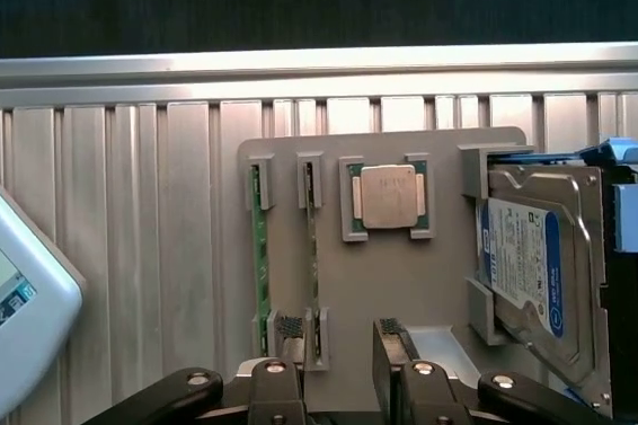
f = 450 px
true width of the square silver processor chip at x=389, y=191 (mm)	38
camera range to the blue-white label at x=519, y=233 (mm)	243
